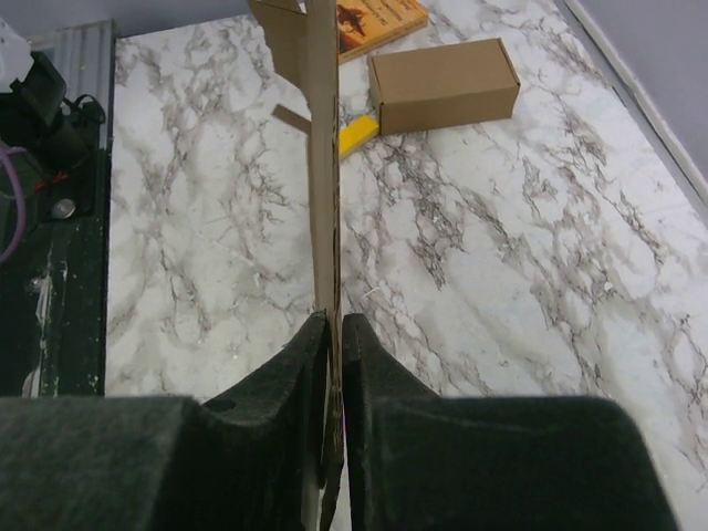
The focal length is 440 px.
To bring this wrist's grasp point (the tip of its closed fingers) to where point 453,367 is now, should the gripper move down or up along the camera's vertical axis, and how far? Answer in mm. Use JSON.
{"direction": "down", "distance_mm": 85}

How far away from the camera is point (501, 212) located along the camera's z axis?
0.525 m

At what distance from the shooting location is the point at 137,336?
0.481 meters

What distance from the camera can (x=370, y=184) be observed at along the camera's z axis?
1.813ft

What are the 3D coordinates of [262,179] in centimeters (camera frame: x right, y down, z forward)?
(-12.1, -11.4, 56.5)

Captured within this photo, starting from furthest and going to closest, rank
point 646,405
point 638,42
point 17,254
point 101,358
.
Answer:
point 638,42 > point 17,254 > point 101,358 > point 646,405

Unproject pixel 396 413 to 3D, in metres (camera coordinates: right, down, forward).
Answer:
(0.003, 0.011, 0.034)

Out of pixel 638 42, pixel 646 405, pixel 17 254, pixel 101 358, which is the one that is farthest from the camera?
pixel 638 42

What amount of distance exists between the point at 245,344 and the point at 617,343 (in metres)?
0.394

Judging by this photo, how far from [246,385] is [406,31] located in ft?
2.307

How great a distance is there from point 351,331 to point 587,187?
0.516 meters

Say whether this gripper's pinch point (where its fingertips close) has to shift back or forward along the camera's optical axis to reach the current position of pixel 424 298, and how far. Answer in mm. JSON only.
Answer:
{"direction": "forward", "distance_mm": 334}

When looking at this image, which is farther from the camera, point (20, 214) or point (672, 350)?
point (20, 214)

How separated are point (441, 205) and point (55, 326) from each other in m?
0.471

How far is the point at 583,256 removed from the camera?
496mm

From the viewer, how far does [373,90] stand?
585mm

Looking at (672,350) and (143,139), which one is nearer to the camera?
(672,350)

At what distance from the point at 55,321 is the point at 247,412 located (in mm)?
536

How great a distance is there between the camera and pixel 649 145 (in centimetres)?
55.9

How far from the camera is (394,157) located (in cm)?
56.9

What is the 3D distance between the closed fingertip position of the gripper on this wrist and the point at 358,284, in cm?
34.5

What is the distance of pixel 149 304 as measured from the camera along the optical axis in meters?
0.497

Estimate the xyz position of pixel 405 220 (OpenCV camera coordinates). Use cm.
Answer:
(6.0, -5.7, 52.7)

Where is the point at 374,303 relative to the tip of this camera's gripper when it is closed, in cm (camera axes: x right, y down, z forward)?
(2.7, 2.2, 33.4)

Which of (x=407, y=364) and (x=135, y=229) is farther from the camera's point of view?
(x=135, y=229)

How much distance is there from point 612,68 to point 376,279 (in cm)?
48.1

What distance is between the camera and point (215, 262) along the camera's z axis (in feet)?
1.692
